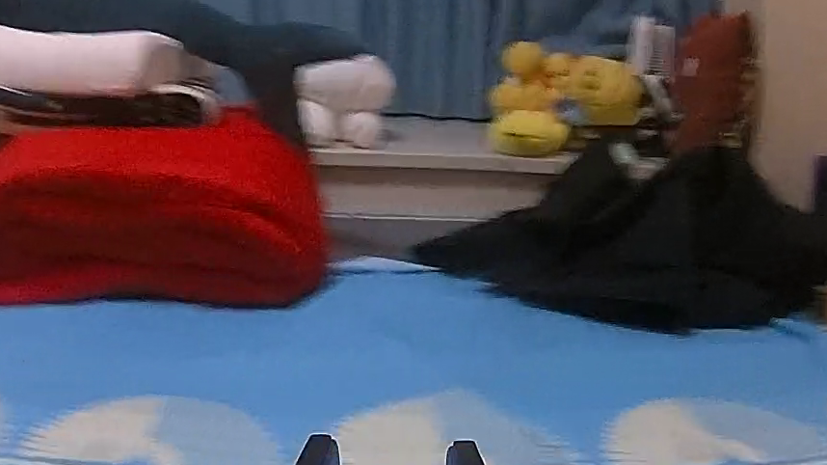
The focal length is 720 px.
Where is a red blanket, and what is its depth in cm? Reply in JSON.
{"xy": [209, 216], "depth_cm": 96.4}
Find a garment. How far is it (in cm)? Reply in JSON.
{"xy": [686, 246], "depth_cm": 100.3}
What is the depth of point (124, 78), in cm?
100.5
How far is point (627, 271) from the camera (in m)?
1.028
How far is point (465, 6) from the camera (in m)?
2.031
